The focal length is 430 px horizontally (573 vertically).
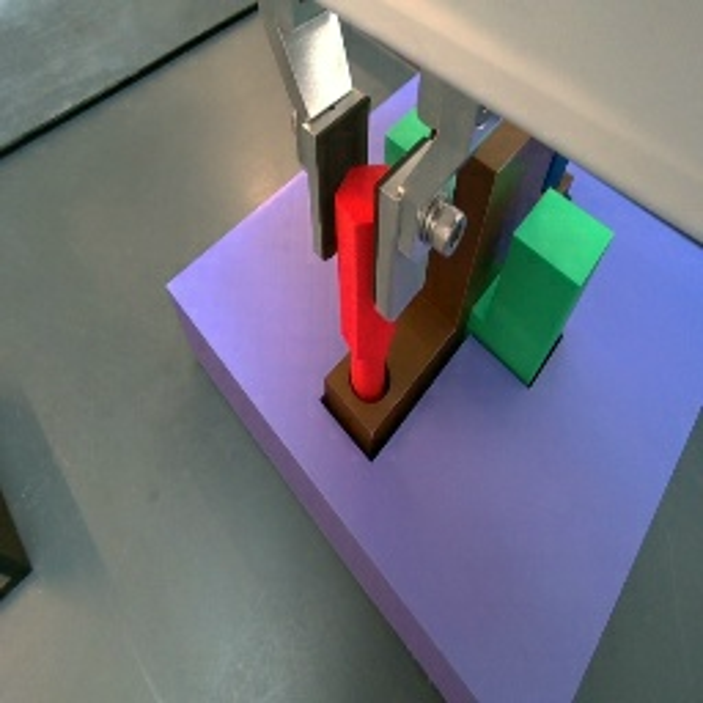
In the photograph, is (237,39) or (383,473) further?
(237,39)

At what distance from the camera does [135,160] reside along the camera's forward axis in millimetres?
355

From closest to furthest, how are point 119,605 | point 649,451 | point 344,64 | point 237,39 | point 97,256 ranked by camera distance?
1. point 344,64
2. point 649,451
3. point 119,605
4. point 97,256
5. point 237,39

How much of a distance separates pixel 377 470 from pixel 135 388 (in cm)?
16.5

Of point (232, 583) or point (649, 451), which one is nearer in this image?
point (649, 451)

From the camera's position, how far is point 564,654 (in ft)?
0.519

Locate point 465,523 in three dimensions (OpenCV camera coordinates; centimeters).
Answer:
(5.1, 5.4, 17.9)

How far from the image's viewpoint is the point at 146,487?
0.240 meters

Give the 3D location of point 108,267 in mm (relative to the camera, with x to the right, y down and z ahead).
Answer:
(-170, -45, 307)

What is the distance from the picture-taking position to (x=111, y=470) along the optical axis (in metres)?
0.244

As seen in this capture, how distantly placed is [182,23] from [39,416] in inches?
12.42

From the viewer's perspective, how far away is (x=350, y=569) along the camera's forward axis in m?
0.218

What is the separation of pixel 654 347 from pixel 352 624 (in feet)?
0.607

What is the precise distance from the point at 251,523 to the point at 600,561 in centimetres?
16.5

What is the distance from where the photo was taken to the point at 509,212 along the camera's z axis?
0.179m

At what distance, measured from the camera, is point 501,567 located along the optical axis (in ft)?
0.562

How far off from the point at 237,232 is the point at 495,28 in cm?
20.2

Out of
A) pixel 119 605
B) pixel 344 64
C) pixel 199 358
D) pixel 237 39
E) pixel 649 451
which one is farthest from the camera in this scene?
pixel 237 39

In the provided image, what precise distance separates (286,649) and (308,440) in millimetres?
80

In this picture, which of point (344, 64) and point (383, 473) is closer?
point (344, 64)

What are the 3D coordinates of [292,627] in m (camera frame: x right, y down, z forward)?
(-0.025, 0.103, 0.211)

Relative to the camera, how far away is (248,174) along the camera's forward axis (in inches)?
13.70

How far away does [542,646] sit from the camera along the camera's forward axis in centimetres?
15.9
